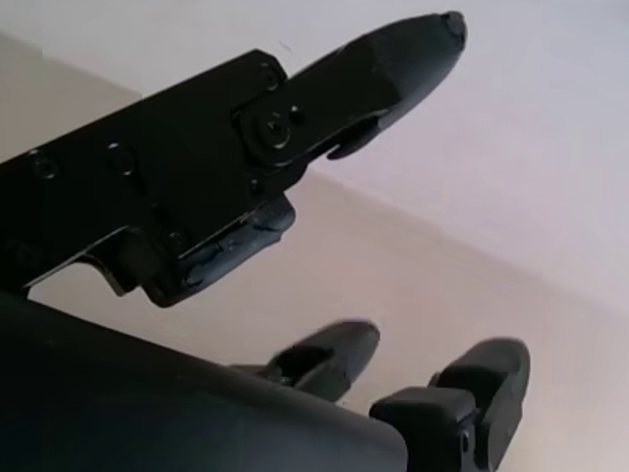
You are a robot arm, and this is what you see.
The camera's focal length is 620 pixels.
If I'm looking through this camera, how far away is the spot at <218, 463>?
6.5 centimeters, roughly.
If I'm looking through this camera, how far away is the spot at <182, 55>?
52.1 centimeters, roughly.
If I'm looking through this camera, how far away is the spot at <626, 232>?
53.7 centimeters, roughly.
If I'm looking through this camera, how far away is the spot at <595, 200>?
50.3 centimeters, roughly.
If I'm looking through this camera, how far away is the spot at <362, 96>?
10.2 centimeters, roughly.
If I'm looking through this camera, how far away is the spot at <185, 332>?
67.8 centimeters, roughly.
